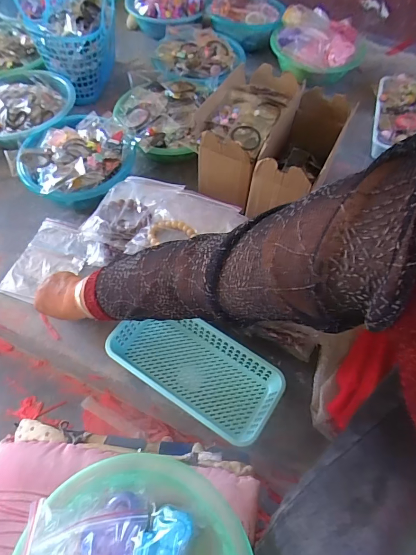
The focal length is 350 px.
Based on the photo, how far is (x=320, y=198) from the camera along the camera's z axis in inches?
9.79

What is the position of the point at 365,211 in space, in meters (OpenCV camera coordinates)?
(0.093, -0.039, 0.214)

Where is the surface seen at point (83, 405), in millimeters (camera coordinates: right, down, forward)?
(-256, 265, 713)

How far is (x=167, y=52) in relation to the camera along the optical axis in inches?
34.51

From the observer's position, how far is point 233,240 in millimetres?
316

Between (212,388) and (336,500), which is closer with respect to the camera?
(336,500)

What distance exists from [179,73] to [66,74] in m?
0.26

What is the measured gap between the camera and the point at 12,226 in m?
0.71

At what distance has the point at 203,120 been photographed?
2.087 ft

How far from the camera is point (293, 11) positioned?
936 millimetres

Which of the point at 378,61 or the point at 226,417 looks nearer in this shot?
the point at 226,417

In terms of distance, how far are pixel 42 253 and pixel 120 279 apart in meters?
0.32

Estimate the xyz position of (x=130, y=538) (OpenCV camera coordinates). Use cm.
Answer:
(-8.1, 27.1, 35.5)

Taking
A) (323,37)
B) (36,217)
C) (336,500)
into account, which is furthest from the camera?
(323,37)

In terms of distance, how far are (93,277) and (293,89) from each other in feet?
1.76

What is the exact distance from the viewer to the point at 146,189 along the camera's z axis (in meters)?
0.63

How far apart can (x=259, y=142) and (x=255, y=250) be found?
0.39 meters

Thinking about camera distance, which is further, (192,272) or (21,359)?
(21,359)

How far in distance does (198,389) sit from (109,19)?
0.91 metres

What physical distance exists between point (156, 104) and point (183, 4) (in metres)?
0.45

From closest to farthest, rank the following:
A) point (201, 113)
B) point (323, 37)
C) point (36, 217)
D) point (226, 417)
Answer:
point (226, 417) → point (201, 113) → point (36, 217) → point (323, 37)

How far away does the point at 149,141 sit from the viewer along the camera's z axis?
0.74 metres

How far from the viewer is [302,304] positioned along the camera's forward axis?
0.27m
